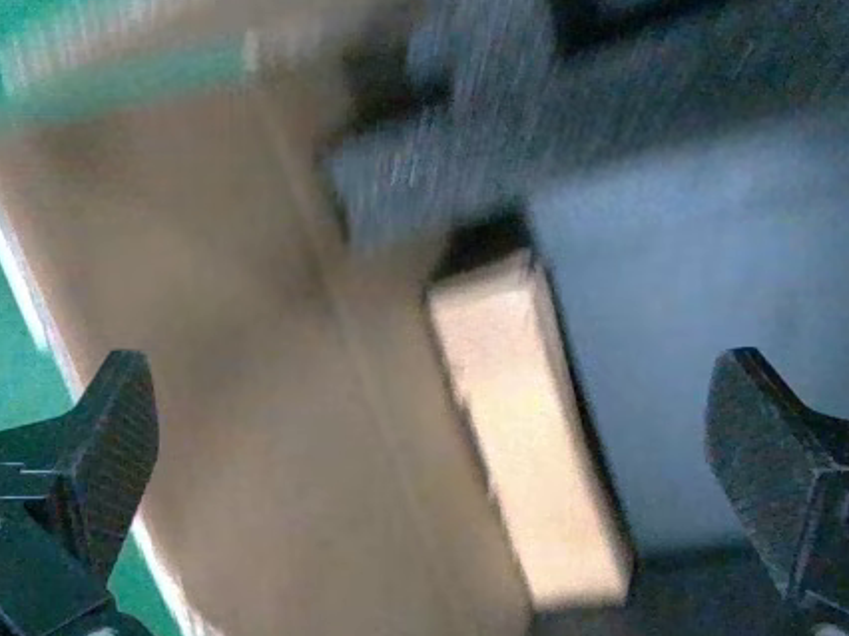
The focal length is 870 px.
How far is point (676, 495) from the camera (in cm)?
43.9
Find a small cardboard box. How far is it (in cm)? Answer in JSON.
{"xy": [531, 439], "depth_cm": 42.6}
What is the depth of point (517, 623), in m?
0.438
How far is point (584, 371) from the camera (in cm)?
43.2
